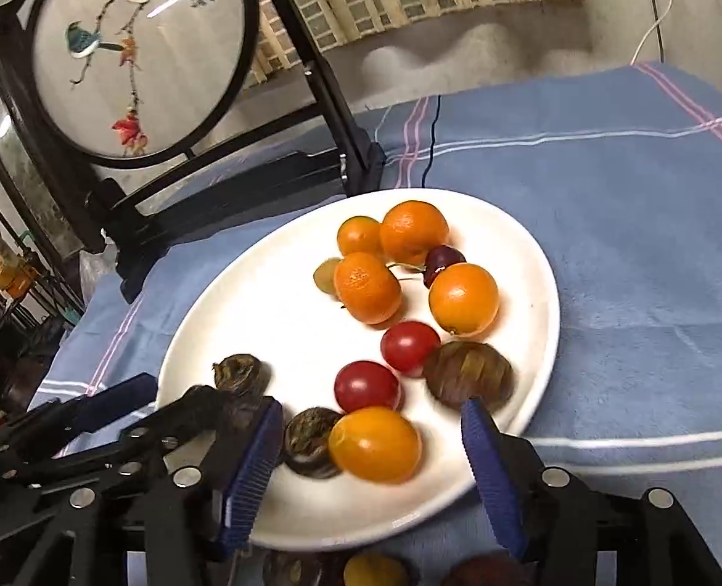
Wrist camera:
Determine whether the point at (245, 223) is positioned at a distance of less than 30 cm from the camera. Return a boolean.
Answer: False
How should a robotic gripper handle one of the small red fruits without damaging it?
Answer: It should close slowly around the fruit and apply only light pressure to avoid crushing it.
I want to know how far the blue cloth located at (679, 270) is from the camera. Use centimetres. A rough figure will do. Digits only.
Answer: 17
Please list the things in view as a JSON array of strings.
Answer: ["white plate", "small orange fruits", "small red fruits", "dark round items", "blue cloth with stripes", "round decorative panel in a black frame", "black gripper with blue pads"]
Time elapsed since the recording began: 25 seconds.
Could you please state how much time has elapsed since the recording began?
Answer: The time elapsed since the recording began is 25 seconds.
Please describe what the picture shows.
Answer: A gripper is positioned over a white plate of small orange, red and dark items on a blue cloth, with a round decorative panel in a black frame standing behind it.
Does the point at (389, 488) lie beyond 6.4 cm of the camera? Return a boolean.
Answer: True
Find the depth of the white plate located at (526, 282). Use centimetres. A rough figure will do. Digits only.
Answer: 19
